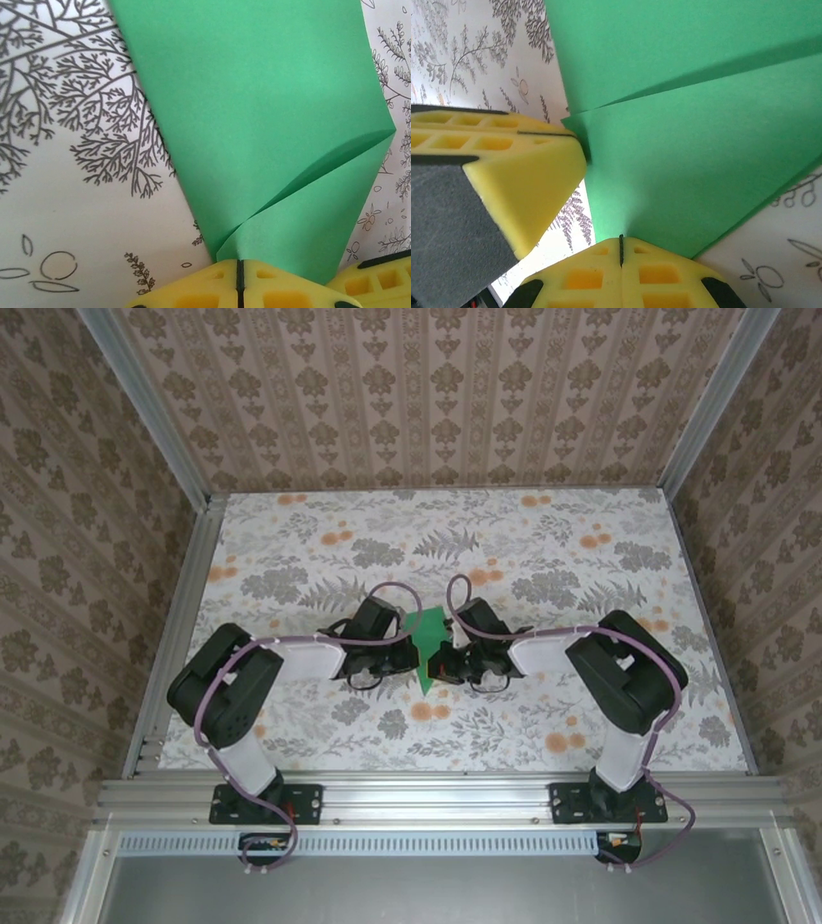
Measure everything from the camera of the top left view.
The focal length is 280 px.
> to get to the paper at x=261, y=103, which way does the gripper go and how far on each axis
right 0.3 in, up 2.0 in, forward 0.9 in
